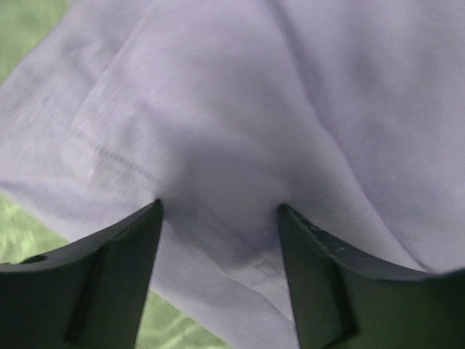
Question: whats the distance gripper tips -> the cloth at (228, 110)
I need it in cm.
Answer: 5.1 cm.

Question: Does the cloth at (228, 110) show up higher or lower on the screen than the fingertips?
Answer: Higher.

